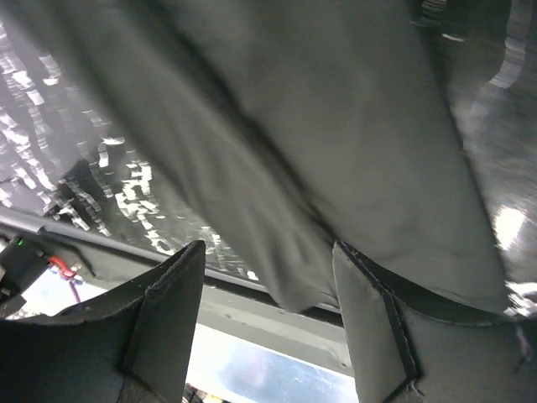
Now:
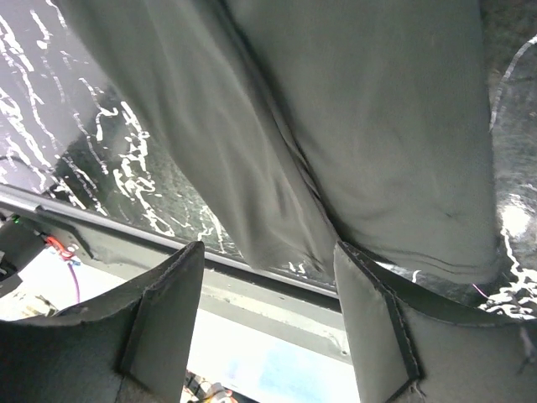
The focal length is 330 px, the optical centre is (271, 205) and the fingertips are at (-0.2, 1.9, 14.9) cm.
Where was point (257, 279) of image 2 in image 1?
[257, 295]
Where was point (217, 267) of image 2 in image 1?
[218, 284]
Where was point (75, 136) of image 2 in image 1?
[77, 163]
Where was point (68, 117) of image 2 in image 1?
[71, 146]
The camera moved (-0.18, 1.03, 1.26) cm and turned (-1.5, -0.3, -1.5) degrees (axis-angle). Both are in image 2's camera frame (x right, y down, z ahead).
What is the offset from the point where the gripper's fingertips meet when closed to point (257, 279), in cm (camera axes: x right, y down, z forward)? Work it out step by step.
Same point in image 1: (257, 295)
Lens distortion: small
With the camera's turn undone = (257, 295) rotated by (1.5, 0.3, 1.5) degrees = (257, 285)
Shift in y = 285 - 279 = 6 px, too small to triangulate
Estimated depth ≈ 35.6 cm
Right of the camera = (x - centre x) · depth / focal length = (257 - 271) · 35.6 / 330 = -1.5 cm
Down from the camera = (y - centre y) · depth / focal length = (279 - 205) · 35.6 / 330 = 8.0 cm
Offset = (right, down, depth) - fingertips = (-1.5, 8.0, 35.6) - (-0.2, 1.9, 14.9) = (-1.3, 6.1, 20.7) cm
Between the fingers? no
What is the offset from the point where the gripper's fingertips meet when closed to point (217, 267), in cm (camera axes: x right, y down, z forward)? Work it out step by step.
Same point in image 1: (218, 284)
Lens distortion: small
With the camera's turn undone = (218, 284) rotated by (1.5, 0.3, 1.5) degrees = (218, 273)
Shift in y = 273 - 267 = 6 px, too small to triangulate
Estimated depth ≈ 37.1 cm
Right of the camera = (x - centre x) · depth / focal length = (217 - 271) · 37.1 / 330 = -6.1 cm
Down from the camera = (y - centre y) · depth / focal length = (267 - 205) · 37.1 / 330 = 7.0 cm
Offset = (right, down, depth) - fingertips = (-6.1, 7.0, 37.1) - (-0.2, 1.9, 14.9) = (-5.9, 5.1, 22.2) cm
Between the fingers? no
